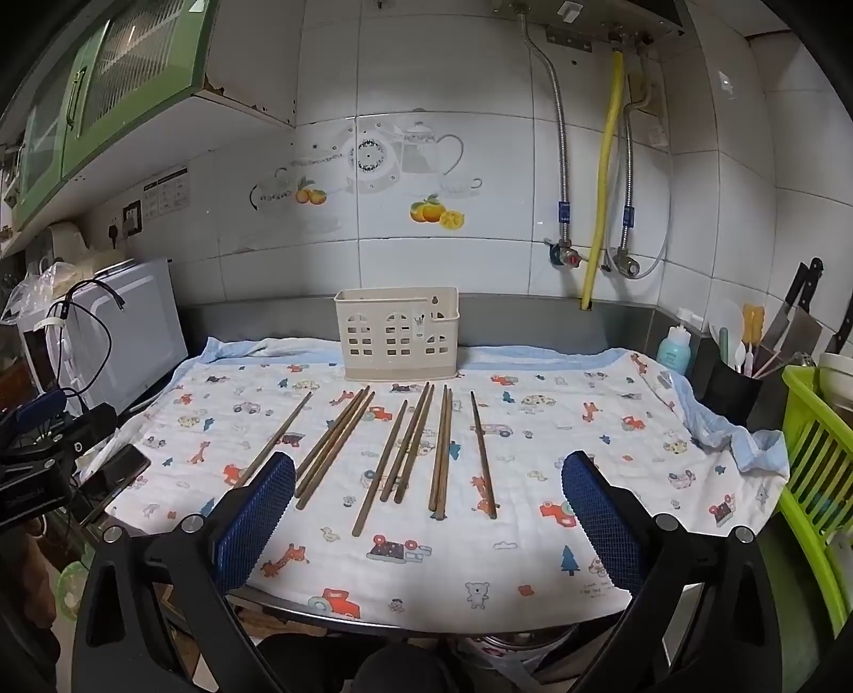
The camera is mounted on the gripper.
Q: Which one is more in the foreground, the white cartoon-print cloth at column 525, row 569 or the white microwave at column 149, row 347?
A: the white cartoon-print cloth
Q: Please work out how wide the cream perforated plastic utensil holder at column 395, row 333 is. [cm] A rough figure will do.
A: 19 centimetres
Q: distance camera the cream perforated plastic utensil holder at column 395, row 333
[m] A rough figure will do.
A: 0.51 metres
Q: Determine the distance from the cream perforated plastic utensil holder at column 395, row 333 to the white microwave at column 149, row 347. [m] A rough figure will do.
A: 0.51 metres
